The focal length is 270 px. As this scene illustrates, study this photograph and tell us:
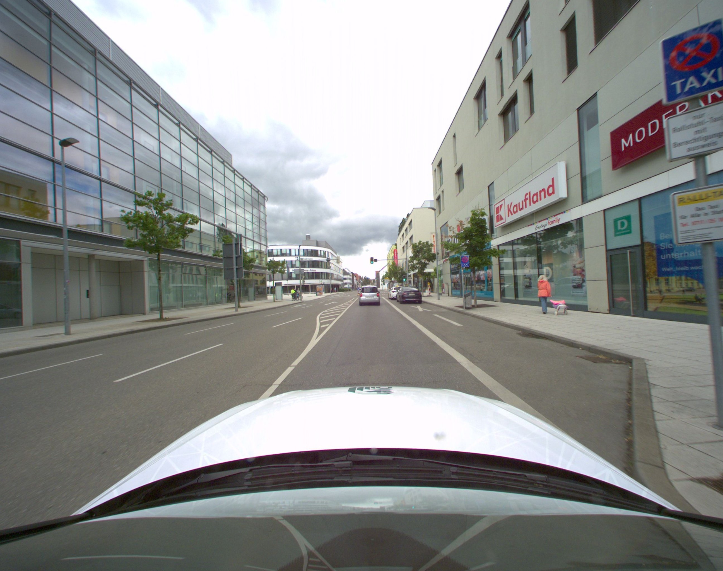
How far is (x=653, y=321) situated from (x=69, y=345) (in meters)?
18.3

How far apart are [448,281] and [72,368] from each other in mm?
27943

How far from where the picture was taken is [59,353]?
7.73 m

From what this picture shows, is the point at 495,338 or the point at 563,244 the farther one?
the point at 563,244

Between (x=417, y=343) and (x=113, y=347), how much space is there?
30.1 ft

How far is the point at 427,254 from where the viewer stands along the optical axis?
30043 mm

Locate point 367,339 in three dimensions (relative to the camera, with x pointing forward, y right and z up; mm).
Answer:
(7477, 18, -1513)

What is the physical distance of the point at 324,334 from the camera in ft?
27.1

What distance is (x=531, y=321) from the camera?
9276 millimetres

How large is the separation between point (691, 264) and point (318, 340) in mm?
10025

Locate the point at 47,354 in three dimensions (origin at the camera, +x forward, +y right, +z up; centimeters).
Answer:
(766, -903, -198)

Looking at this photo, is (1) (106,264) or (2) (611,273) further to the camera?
(1) (106,264)

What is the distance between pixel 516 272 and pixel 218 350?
16998 mm

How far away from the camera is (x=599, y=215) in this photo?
9642 mm

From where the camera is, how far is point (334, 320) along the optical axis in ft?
38.9

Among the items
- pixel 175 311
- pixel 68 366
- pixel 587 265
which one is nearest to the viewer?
pixel 68 366

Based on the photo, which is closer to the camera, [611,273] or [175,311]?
[611,273]

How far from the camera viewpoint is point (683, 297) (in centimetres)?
727

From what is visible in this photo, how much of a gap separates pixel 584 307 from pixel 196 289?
30.0 metres

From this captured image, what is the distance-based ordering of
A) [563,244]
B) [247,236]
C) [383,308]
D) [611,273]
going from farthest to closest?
[247,236]
[383,308]
[563,244]
[611,273]

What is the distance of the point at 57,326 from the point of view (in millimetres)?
13522

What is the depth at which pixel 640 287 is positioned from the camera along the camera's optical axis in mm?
8407

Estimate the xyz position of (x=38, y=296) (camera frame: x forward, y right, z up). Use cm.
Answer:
(1494, -1812, -70)
